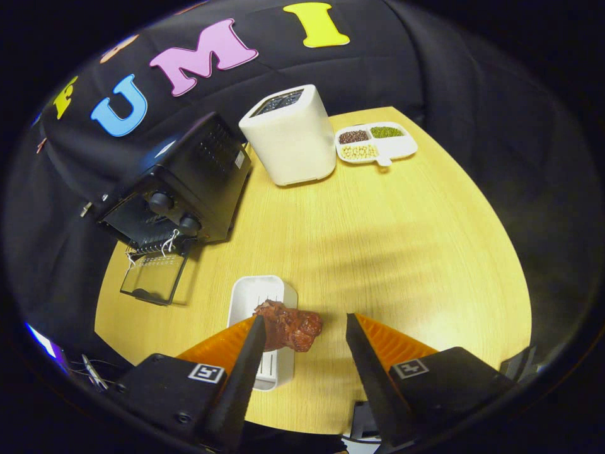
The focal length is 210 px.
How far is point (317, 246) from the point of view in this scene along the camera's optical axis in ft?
0.961

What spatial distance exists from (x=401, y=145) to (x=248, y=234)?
13.63 inches

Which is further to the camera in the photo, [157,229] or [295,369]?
[157,229]

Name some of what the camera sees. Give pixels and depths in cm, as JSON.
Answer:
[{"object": "table", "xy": [396, 252], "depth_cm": 24.6}]

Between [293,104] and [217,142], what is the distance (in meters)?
0.178

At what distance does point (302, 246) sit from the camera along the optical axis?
0.993 ft

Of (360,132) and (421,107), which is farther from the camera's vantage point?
(421,107)

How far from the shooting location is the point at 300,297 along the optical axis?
0.254 m

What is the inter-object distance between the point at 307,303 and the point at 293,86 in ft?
2.339

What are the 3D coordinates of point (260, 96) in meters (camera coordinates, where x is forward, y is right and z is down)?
(0.558, -0.140, -0.510)

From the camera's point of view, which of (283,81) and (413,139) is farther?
(283,81)

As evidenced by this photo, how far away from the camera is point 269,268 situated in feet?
0.979

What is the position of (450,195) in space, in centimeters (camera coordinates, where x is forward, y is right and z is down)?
(26.0, 23.1, -5.9)

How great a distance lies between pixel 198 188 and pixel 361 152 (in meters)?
0.297

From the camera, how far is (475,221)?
221 millimetres

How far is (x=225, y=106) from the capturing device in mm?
573

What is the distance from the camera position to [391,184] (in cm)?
31.4

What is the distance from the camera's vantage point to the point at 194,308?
0.297 metres
